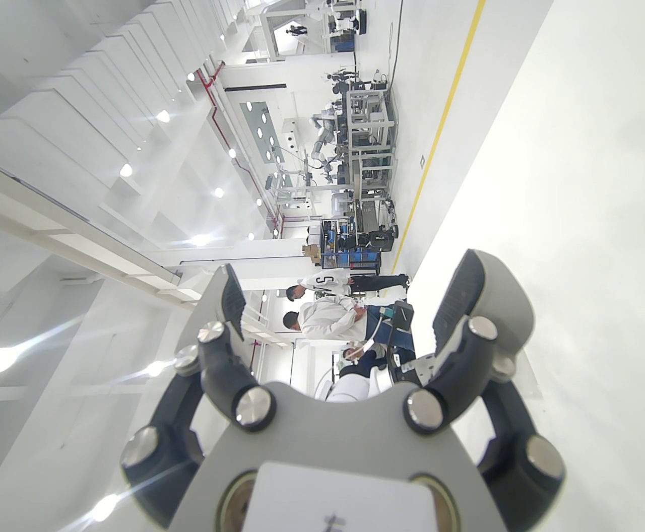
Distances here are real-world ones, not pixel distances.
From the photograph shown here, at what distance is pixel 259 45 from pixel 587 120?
24.552 ft

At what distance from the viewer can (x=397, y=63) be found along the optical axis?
344.0 cm

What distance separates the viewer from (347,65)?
5.293 metres

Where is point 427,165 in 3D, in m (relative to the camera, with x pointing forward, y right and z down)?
(2.434, 0.926, -0.907)

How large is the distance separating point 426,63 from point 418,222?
1.655m

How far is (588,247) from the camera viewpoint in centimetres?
21.2

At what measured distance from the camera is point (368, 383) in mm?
374

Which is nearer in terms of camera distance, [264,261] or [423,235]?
[423,235]

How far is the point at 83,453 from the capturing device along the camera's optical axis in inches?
148.13

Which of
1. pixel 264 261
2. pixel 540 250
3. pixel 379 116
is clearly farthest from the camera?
pixel 264 261

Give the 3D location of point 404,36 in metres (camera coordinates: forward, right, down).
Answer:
(2.986, 0.829, -2.827)

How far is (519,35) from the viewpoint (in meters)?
1.128

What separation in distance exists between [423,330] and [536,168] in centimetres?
54.7

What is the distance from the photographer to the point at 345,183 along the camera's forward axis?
466.0 centimetres

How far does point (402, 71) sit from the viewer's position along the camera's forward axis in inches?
124.79

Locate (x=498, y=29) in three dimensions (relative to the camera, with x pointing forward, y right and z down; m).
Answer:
(1.277, 0.889, -1.249)

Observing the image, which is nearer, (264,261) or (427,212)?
(427,212)

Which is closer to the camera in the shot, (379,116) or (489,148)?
(489,148)

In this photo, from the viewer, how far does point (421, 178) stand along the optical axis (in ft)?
8.673

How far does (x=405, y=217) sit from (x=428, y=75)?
1.698 meters

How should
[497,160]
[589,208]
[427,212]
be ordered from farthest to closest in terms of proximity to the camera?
1. [427,212]
2. [497,160]
3. [589,208]

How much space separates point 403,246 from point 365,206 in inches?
59.42

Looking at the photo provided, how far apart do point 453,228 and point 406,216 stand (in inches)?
116.45
